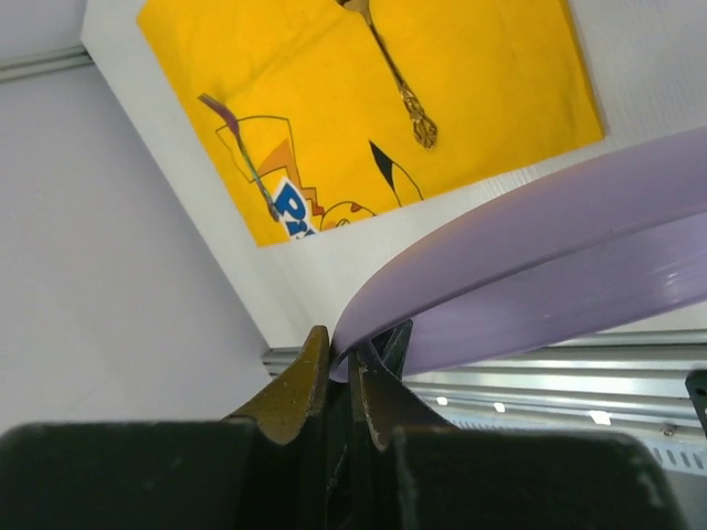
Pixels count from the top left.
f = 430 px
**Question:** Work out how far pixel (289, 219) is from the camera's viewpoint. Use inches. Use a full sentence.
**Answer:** Pixel (289, 219) has a depth from the camera of 25.1 in.

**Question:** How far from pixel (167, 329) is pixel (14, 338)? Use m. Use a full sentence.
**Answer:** Pixel (14, 338) and pixel (167, 329) are 0.251 m apart.

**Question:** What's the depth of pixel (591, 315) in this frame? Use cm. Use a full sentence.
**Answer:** From the viewpoint of this photo, pixel (591, 315) is 21.7 cm away.

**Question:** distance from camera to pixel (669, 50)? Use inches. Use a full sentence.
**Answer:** Pixel (669, 50) is at a depth of 10.5 in.

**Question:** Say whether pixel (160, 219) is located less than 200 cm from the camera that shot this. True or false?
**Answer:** True.

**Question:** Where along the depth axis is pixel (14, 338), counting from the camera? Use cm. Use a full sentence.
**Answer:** Looking through the camera, pixel (14, 338) is about 73.6 cm away.

